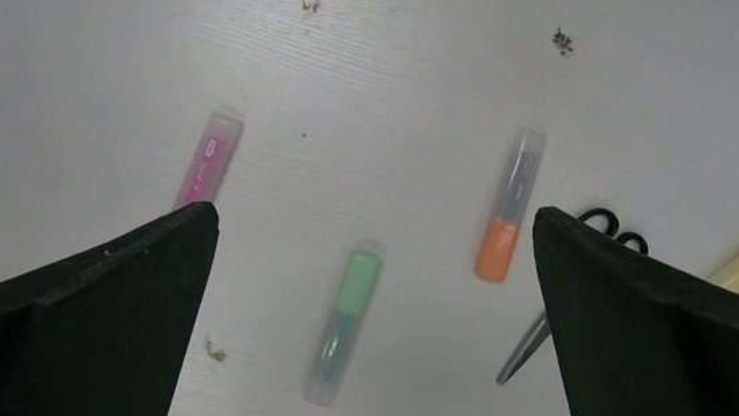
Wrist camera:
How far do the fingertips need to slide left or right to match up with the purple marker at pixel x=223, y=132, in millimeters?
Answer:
left by 119 millimeters
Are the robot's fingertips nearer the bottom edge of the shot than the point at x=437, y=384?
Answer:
no
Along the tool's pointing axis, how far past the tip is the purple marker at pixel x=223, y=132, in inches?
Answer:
6.9 inches
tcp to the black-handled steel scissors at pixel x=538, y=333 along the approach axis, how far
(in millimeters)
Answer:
67 millimeters
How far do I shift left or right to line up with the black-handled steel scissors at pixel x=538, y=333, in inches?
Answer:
right by 4.6 inches
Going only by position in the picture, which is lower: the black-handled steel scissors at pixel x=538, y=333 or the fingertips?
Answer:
the black-handled steel scissors at pixel x=538, y=333
